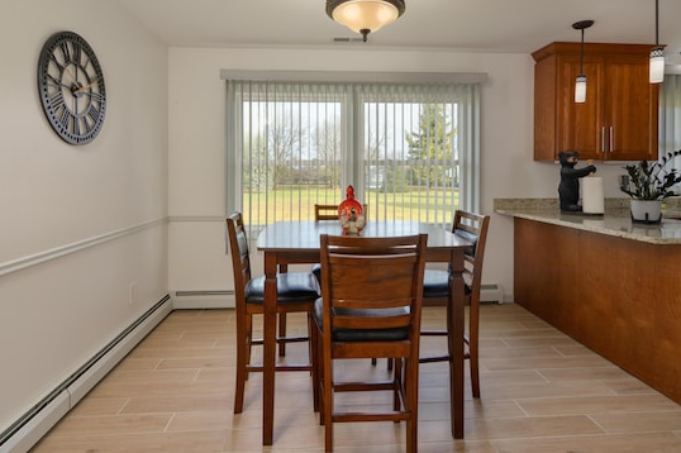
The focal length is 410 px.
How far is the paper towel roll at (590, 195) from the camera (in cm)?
307.6
